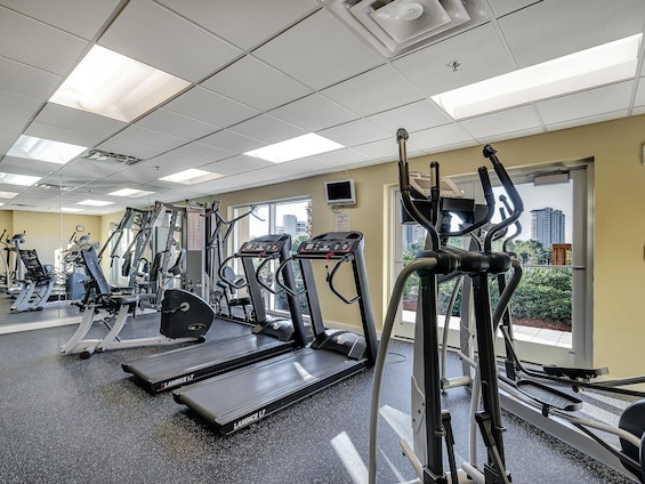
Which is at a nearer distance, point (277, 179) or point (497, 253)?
point (497, 253)

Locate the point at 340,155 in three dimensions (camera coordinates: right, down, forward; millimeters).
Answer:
(260, -1182, 4428)

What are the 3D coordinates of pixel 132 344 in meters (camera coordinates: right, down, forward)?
(-2.38, 1.29, 4.16)

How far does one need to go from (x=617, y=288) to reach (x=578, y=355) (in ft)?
2.73

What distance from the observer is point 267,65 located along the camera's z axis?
90.5 inches

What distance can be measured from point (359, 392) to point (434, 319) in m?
1.89

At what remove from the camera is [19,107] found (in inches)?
120

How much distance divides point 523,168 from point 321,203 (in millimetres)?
3060

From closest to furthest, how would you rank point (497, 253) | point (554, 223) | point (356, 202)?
point (497, 253) < point (554, 223) < point (356, 202)

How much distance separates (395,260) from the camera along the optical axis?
4.82 meters

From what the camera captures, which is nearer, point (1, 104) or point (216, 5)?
point (216, 5)

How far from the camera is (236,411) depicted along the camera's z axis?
7.69 ft

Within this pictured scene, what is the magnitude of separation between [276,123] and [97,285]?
3474 mm

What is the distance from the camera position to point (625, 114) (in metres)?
2.88

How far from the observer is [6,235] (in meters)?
5.81

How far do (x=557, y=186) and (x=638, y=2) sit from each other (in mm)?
2225

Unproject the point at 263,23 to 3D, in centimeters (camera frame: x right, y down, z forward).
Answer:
(-34, -126, 187)

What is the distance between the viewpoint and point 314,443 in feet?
7.17

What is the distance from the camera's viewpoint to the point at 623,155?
2.95m

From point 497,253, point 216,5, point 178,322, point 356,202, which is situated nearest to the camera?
point 497,253

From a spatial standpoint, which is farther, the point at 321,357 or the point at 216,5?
the point at 321,357

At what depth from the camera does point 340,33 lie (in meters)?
1.94

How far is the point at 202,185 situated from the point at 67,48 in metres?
4.31
